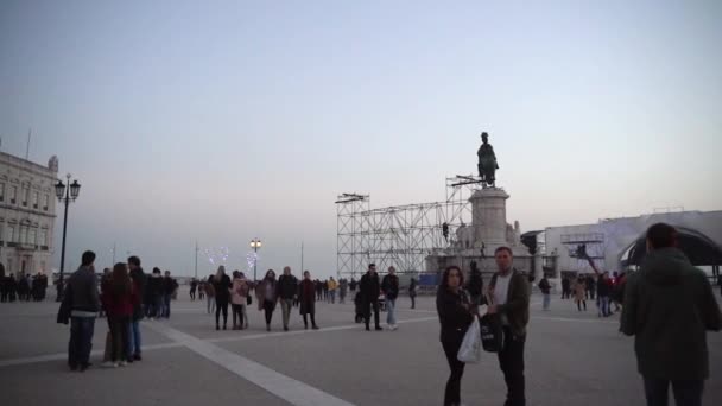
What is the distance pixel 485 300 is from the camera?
20.1 ft

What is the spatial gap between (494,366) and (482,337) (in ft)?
11.7

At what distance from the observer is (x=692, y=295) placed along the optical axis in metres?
3.89

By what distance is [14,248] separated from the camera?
55031 mm

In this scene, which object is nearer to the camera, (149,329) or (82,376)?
(82,376)

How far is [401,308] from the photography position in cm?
2538

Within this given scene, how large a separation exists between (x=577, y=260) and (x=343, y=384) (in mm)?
65582

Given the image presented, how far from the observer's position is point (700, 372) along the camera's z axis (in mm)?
3756

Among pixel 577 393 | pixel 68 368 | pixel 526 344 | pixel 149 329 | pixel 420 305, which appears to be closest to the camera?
pixel 577 393

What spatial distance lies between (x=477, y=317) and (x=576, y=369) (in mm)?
3408

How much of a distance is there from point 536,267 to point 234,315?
28800 mm

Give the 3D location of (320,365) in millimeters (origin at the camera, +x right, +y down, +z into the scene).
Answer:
(-601, 2377, 8609)

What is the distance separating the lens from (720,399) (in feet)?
20.4

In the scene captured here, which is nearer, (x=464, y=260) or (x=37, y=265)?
(x=464, y=260)

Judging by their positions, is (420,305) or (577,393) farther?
(420,305)

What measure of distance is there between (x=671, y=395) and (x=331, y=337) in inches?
296

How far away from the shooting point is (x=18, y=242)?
55594 mm

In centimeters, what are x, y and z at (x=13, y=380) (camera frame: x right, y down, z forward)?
(-424, 217, 717)

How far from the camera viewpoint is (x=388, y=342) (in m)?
11.8

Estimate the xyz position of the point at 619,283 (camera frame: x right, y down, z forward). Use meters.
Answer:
(7.19, 2.23, 16.34)

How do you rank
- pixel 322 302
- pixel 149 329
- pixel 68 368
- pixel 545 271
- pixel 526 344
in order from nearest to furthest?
1. pixel 68 368
2. pixel 526 344
3. pixel 149 329
4. pixel 322 302
5. pixel 545 271

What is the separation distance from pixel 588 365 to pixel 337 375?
382 centimetres

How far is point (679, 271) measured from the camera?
12.8ft
